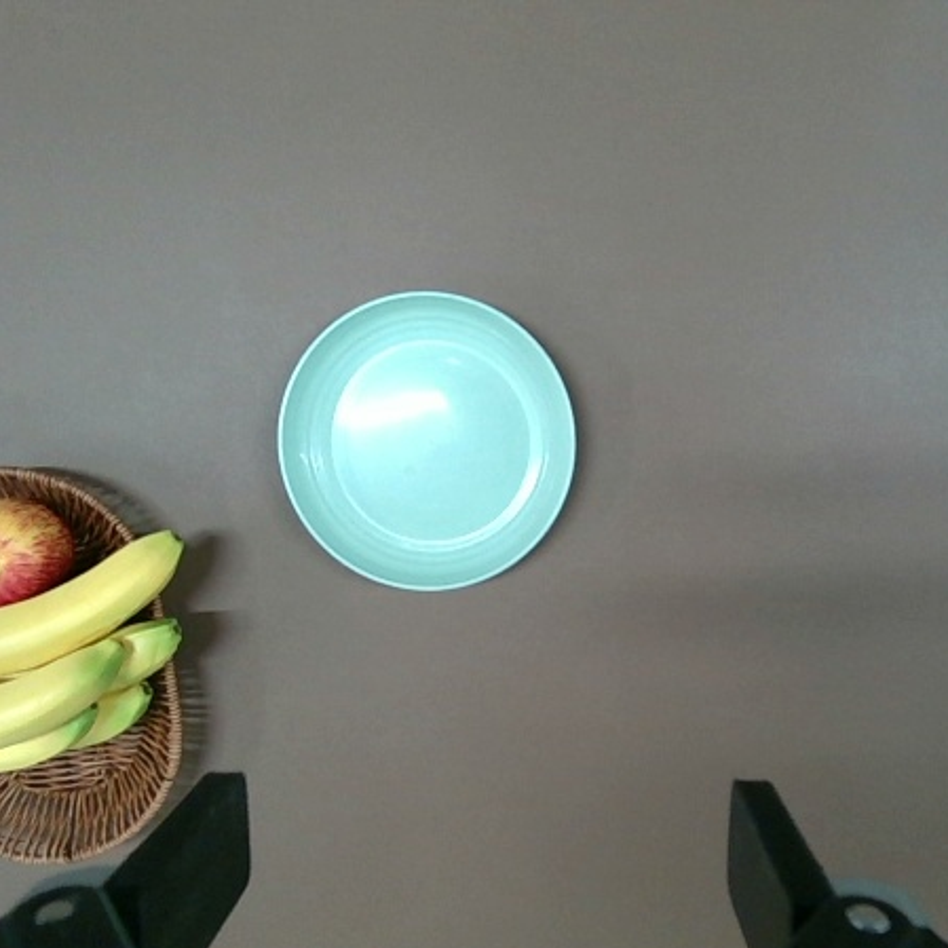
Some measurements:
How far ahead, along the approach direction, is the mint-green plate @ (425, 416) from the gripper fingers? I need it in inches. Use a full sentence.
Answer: The forward offset of the mint-green plate @ (425, 416) from the gripper's fingertips along the approach axis is 16.0 in.
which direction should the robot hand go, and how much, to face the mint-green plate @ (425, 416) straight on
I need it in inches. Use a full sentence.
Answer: Along its own axes, the gripper should go toward the mint-green plate @ (425, 416) by 2.8 in to the left and 3.7 in up.
